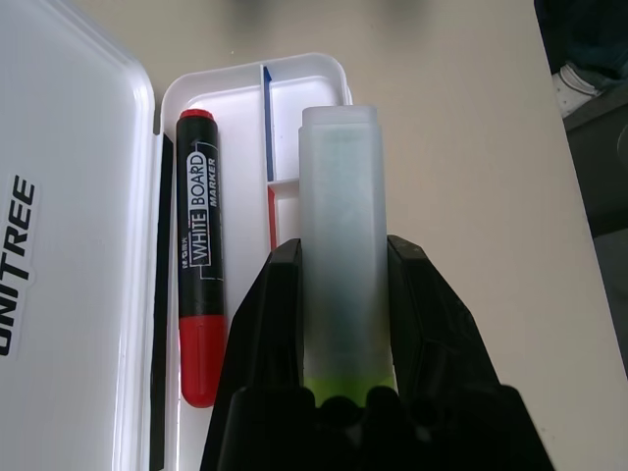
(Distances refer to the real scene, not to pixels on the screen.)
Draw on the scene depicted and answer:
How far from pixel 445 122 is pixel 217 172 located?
103mm

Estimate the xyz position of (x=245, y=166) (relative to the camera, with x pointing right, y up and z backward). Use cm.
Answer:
(-3.0, 3.1, -17.3)

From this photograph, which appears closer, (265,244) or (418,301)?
(418,301)

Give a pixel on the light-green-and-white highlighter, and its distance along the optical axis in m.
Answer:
(340, 265), 0.104 m

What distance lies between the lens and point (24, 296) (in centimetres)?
11.5

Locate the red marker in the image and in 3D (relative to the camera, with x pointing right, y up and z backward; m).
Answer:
(198, 294), at (-0.043, -0.023, -0.147)

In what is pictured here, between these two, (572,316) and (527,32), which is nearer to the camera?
(572,316)

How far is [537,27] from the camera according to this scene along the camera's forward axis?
180mm

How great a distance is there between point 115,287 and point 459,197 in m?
0.141

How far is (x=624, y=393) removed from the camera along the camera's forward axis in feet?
0.429

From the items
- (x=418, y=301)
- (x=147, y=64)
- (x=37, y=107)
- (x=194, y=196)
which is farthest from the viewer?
(x=147, y=64)

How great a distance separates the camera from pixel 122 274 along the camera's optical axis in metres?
0.149

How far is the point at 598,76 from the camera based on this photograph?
0.855m

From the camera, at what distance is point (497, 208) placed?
6.17 inches

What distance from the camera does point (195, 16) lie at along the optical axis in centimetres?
20.7

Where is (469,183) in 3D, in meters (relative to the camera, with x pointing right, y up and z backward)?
(0.066, 0.022, -0.162)

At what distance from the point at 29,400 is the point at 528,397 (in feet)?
0.526

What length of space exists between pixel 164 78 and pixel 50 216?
0.338 ft

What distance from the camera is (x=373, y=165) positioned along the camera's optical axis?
108 mm
